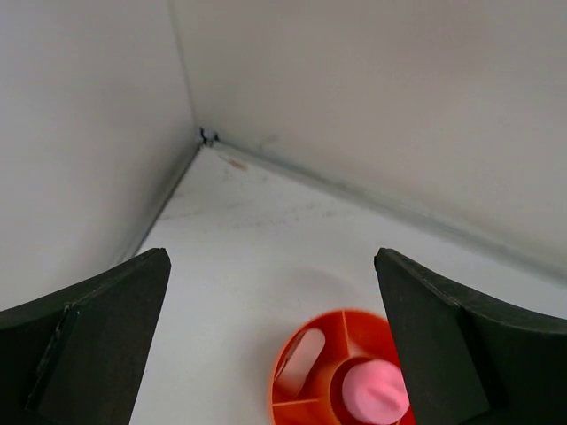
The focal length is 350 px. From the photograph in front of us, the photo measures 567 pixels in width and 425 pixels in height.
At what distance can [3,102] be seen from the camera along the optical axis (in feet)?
0.75

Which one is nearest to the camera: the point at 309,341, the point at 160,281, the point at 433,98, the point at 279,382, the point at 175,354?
the point at 160,281

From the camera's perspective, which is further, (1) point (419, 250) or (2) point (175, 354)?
(1) point (419, 250)

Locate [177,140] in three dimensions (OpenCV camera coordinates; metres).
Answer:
(-0.155, -0.110, 0.495)

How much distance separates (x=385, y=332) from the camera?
32.5 centimetres

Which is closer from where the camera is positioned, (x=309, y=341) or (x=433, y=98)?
(x=309, y=341)

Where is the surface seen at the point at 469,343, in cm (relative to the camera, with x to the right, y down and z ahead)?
(4.0, 2.8, 7.5)

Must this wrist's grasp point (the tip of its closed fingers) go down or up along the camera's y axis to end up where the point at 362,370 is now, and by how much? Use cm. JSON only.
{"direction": "down", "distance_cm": 9.5}

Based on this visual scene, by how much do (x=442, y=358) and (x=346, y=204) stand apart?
0.41 m

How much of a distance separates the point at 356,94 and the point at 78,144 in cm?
28.2

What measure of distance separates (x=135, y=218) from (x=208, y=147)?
0.469 feet

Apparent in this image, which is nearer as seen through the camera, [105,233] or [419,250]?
[105,233]

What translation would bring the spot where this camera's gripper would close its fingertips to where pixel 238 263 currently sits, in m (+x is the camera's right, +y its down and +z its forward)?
(-0.053, 0.041, 0.280)

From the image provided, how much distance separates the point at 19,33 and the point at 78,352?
0.24 meters

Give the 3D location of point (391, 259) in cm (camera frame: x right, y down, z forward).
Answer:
(4.0, 1.6, 13.1)

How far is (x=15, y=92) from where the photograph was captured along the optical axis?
0.23 m

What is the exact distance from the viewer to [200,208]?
45.5 cm

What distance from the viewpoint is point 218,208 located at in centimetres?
45.9

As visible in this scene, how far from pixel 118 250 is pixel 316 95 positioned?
12.02 inches

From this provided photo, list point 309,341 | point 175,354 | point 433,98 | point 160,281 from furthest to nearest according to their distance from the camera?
point 175,354
point 433,98
point 309,341
point 160,281

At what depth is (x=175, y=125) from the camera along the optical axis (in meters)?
0.47

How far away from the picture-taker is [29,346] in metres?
0.07

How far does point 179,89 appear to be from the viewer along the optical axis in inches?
17.63

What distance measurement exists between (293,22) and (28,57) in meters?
0.22

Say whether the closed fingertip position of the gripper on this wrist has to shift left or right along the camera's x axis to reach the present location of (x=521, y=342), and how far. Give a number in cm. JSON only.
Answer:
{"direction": "right", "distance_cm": 4.6}

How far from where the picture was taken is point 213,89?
1.484 feet

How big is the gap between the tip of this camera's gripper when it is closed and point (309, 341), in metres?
0.20
